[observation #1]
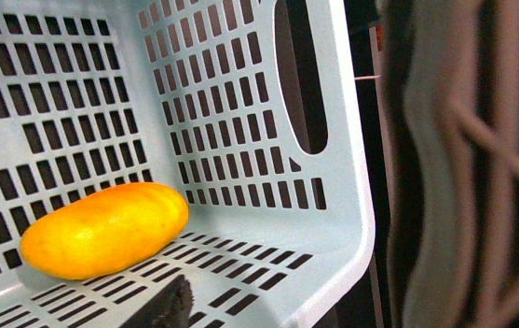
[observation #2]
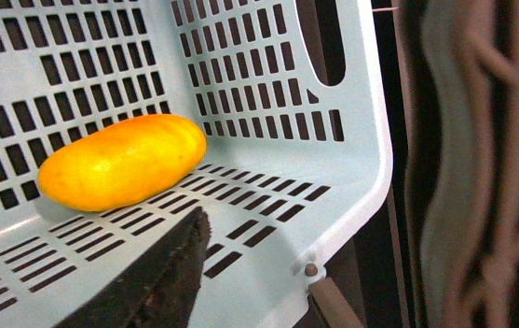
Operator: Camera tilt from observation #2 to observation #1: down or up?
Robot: Up.
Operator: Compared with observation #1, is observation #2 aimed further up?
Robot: No.
